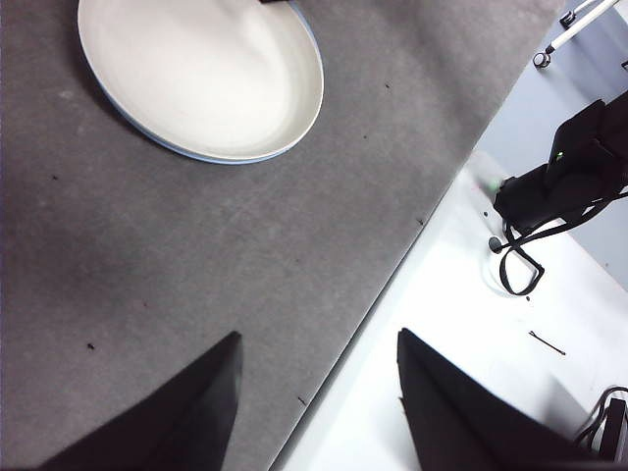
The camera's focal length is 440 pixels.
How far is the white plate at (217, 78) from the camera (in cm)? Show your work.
Actual size ~ 19.7 cm
Edge pixels: (99, 81), (323, 81)
Apparent size = 323 - 99 = 224 px
Depth = focal length * actual size / apparent size = 440 * 19.7 / 224 = 38.7 cm
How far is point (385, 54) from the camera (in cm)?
52.1
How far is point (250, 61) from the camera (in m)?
0.426
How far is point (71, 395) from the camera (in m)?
0.285
